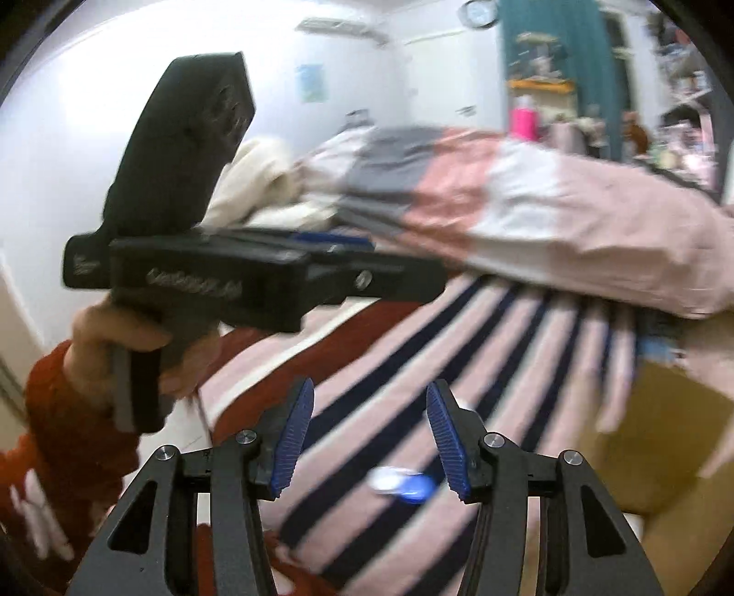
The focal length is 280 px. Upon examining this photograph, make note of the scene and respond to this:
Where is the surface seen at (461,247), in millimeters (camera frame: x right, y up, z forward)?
(191, 132, 534)

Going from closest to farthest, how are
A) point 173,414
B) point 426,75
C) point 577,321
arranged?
point 173,414 → point 577,321 → point 426,75

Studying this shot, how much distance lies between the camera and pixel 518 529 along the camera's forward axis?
4.3cm

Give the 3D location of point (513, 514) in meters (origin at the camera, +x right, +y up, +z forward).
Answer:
(0.035, -0.048, 0.047)

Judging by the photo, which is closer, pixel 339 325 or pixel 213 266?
pixel 213 266

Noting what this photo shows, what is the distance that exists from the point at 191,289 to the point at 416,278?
7.8 cm

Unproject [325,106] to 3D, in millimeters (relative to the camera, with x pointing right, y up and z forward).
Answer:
(-385, 1939, 2117)

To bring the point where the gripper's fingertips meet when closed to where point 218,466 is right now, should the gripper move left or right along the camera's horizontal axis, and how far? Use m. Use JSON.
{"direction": "left", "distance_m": 0.042}

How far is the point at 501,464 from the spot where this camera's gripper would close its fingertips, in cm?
7.5

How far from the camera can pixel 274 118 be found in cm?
188.4

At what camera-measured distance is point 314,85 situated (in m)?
1.944

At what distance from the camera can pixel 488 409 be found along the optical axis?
305 mm

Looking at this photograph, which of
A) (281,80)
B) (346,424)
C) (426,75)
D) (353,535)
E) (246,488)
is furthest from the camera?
(426,75)

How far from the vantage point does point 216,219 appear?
703 mm

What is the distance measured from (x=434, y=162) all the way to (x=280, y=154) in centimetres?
44.3

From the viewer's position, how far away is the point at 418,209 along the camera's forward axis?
22.75 inches

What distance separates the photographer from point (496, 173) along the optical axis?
1.627 feet

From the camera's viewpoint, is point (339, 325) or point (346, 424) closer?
point (346, 424)

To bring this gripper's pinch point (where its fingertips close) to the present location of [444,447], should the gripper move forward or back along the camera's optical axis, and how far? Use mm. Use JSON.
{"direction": "back", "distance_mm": 40}

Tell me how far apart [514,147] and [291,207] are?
60.1 cm

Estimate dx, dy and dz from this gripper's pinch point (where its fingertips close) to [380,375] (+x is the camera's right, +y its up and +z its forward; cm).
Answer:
(1.8, -4.8, 24.5)

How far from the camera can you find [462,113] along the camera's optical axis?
238.4 centimetres

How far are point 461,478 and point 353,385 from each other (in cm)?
30.3

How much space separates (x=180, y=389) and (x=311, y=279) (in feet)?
0.373

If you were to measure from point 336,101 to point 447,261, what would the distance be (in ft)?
8.385

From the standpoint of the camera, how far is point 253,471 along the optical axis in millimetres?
66
